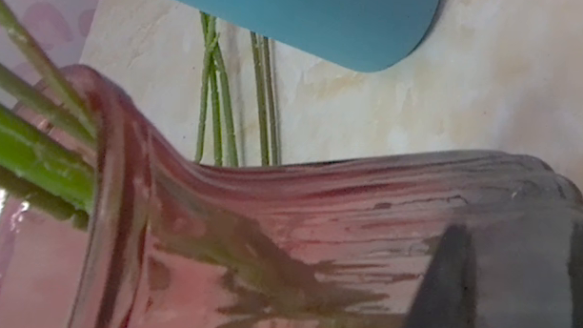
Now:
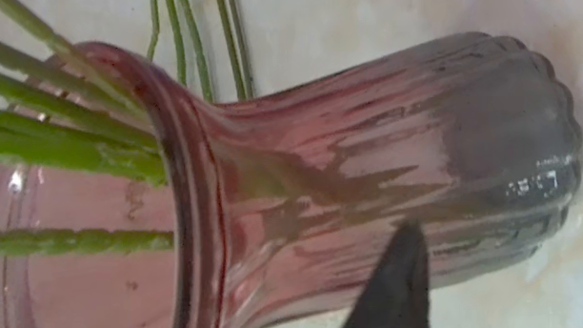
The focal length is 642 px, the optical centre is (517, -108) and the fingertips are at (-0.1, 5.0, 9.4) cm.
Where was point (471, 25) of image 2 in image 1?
[497, 147]
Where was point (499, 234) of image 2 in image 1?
out of view
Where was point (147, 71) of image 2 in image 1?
[110, 90]
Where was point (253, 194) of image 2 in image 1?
[190, 239]
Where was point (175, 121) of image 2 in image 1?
[119, 136]
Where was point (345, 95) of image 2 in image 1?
[333, 180]
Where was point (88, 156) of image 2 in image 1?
[21, 152]
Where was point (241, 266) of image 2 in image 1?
[161, 314]
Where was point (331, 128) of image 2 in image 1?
[311, 213]
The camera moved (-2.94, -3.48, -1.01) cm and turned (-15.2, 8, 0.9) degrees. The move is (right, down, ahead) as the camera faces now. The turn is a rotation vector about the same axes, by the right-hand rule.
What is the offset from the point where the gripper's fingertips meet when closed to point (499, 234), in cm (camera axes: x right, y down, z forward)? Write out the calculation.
In image 1: out of view, so can't triangulate
Depth: about 26.2 cm
Right of the camera: about -0.7 cm
Down from the camera: about 13.0 cm
From the fingertips = (right, down, depth) - fingertips = (-0.7, 13.0, 26.2) - (-0.1, 5.0, 9.4) = (-0.6, 8.0, 16.8) cm
Is that point where the fingertips would close? no
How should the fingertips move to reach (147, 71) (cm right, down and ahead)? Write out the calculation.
In image 1: (110, 90)
Lens distortion: small
With the camera's turn undone = (110, 90) rotated by (15.2, -8, -0.9) degrees = (-2, -68)
Parallax in x = -2 - 147 = -149 px
Pixels from centre = -2 - 517 = -519 px
Depth = (focal length * move right - pixels from centre * move ahead) / parallax = (642 * (-2.94) - (-519) * (-1.01)) / (-149) = (-1887.48 - 524.19) / (-149) = -2411.67 / (-149) = 16.2 cm
Right of the camera: about -9.4 cm
Down from the camera: about 4.2 cm
From the fingertips = (right, down, depth) - fingertips = (-9.4, 4.2, 16.2) - (-0.1, 5.0, 9.4) = (-9.3, -0.8, 6.8) cm
Is that point where the fingertips would close? no
